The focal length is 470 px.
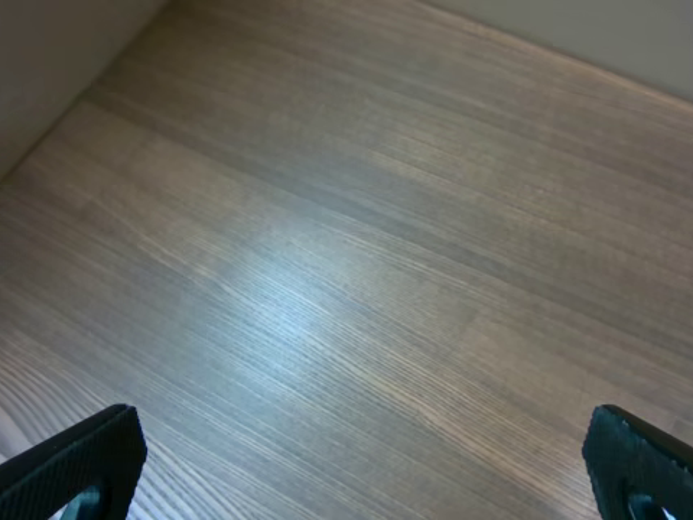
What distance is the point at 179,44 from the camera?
53.2 cm

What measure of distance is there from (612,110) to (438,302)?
0.837 feet

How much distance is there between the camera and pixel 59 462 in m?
0.073

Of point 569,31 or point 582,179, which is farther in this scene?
point 569,31

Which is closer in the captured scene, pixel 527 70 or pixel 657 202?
pixel 657 202

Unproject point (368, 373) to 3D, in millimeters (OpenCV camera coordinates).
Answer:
(18, 91, 375)

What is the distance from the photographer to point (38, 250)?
1.498 feet

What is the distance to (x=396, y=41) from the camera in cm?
49.6

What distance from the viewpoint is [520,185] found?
0.417m

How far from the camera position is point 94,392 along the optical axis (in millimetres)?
399

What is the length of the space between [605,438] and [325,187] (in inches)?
14.83

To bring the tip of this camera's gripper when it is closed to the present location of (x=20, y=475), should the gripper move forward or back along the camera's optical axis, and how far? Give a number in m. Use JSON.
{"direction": "back", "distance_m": 0.028}

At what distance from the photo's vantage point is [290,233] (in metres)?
0.429

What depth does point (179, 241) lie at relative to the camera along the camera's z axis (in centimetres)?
44.0

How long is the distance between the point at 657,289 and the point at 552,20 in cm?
27.0

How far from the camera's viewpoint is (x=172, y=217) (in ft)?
1.479

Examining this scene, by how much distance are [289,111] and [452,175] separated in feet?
0.586

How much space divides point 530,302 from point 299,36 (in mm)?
371

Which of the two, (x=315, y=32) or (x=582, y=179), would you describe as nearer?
(x=582, y=179)

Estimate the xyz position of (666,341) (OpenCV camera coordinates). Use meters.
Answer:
(0.252, 0.064, 0.353)

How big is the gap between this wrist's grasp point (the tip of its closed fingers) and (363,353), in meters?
0.289

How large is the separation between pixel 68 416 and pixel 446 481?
0.310 metres

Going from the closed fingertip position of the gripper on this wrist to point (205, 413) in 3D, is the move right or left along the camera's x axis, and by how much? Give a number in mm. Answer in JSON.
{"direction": "left", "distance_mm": 116}

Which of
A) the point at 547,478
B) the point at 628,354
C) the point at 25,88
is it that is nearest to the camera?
the point at 547,478

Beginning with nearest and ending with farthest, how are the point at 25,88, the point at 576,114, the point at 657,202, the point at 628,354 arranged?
the point at 628,354 → the point at 657,202 → the point at 576,114 → the point at 25,88

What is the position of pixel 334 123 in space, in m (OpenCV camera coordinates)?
(-0.012, -0.135, 0.467)

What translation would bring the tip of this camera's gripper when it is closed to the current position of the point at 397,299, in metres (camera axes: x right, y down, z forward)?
(0.040, -0.001, 0.299)
